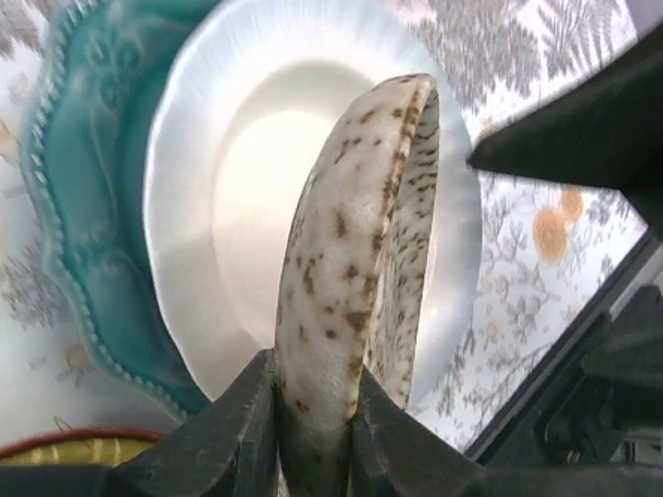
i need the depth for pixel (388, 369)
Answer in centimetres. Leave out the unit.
20.3
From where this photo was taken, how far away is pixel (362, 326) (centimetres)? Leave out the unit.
9.1
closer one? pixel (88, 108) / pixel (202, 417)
pixel (202, 417)
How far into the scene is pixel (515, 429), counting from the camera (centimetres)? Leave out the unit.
37.8
